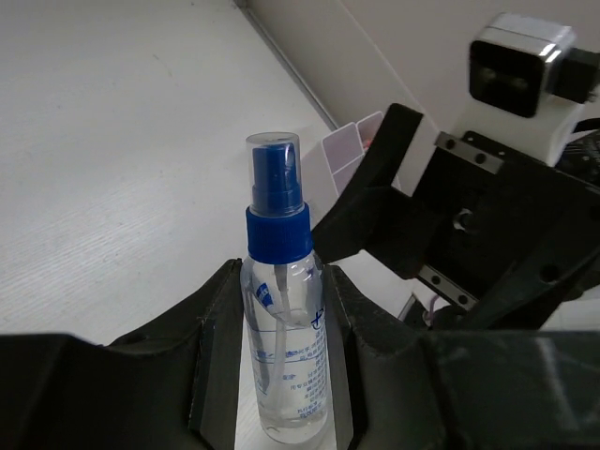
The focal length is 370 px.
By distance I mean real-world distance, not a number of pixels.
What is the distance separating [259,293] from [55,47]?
531 mm

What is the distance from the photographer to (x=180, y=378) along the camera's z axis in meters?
0.067

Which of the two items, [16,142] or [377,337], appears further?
[16,142]

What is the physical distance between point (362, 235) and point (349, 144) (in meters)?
0.356

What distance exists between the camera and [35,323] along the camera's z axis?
1.141 ft

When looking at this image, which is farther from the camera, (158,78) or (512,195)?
(158,78)

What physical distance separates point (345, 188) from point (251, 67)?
560 mm

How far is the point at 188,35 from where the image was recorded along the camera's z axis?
62.6 centimetres

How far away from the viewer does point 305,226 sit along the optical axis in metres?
0.124

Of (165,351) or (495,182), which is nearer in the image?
(165,351)

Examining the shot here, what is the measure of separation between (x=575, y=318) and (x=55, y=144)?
65.5cm

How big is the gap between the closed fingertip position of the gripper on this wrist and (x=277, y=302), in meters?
0.023

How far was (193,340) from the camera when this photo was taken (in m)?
0.075

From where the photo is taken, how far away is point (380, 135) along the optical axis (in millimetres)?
226

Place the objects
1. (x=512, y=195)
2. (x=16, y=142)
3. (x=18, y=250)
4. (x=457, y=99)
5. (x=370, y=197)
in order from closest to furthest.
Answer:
(x=512, y=195), (x=370, y=197), (x=18, y=250), (x=16, y=142), (x=457, y=99)

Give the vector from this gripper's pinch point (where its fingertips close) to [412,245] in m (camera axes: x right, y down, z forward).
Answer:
(0.076, -0.007, 0.087)

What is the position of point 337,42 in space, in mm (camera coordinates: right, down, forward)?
(69, -379, 737)

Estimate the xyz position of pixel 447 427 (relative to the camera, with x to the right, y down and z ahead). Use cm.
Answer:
(1.4, 1.9, 3.5)

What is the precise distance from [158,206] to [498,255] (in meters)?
0.398

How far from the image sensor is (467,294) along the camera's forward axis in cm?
21.9

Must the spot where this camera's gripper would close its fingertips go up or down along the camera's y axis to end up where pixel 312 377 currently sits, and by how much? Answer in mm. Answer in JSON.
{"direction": "down", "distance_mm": 43}

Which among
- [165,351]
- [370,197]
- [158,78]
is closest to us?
[165,351]

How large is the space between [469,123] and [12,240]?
1.389ft

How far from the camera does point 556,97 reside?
7.19 inches

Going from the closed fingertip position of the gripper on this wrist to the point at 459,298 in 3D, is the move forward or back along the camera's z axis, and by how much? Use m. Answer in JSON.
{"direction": "forward", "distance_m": 0.075}

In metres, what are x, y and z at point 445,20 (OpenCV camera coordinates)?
(0.242, -0.355, 0.613)

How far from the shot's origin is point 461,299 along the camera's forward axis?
0.223 m
